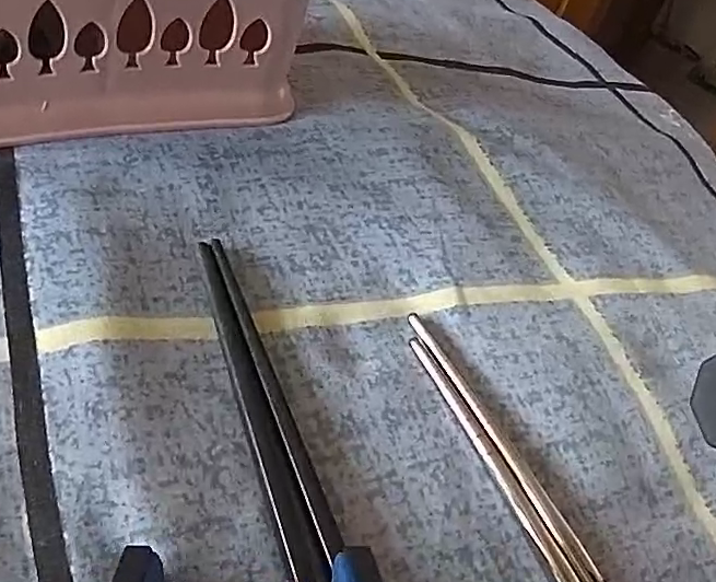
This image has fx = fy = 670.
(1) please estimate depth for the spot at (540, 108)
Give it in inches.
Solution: 12.4 inches, roughly.
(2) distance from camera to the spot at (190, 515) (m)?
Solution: 0.126 metres, roughly.
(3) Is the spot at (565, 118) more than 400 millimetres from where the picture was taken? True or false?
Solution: False
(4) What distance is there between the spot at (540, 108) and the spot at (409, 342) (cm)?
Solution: Just about 18.9 centimetres.
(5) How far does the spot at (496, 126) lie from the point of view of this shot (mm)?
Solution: Somewhere near 285 millimetres.
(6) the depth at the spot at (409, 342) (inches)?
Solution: 7.0 inches or so.
